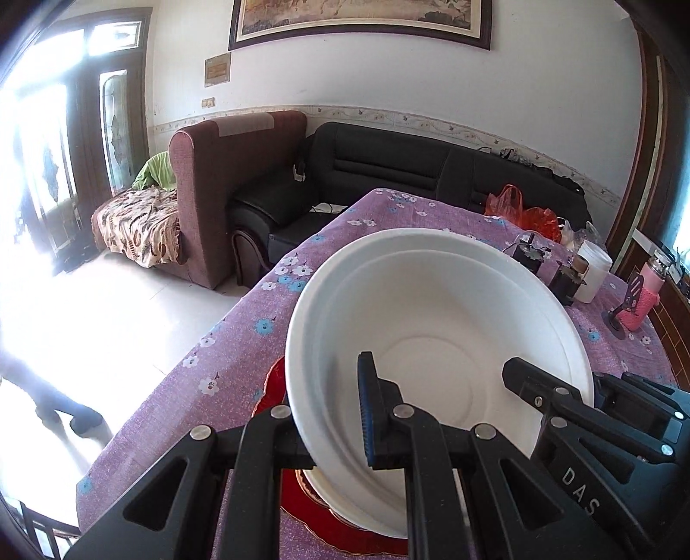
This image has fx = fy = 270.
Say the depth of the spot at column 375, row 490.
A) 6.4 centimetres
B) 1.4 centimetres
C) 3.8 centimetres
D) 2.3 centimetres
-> A
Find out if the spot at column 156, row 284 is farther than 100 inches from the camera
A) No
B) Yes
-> A
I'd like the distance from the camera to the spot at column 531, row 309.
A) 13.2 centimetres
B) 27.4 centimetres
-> A
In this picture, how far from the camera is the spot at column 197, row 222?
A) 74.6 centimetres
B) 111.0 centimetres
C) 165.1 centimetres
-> B
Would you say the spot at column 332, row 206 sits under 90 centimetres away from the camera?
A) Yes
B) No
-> B
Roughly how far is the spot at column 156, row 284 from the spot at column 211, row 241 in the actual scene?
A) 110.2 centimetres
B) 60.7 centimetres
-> B
